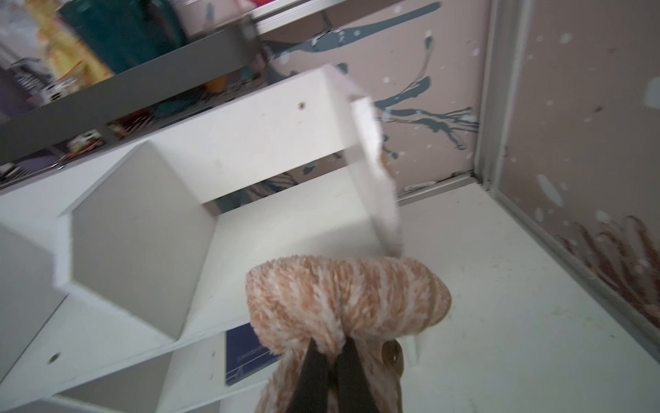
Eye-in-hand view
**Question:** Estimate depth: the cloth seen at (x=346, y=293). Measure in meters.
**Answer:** Approx. 0.082 meters

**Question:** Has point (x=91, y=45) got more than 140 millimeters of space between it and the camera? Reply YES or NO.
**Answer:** YES

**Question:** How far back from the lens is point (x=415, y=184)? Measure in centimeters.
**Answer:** Approx. 62.5 centimeters

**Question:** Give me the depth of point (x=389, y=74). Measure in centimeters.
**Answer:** Approx. 45.8 centimeters

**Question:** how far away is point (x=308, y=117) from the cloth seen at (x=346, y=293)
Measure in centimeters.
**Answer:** Approx. 18.8 centimeters

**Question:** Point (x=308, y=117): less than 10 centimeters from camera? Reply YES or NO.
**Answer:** NO

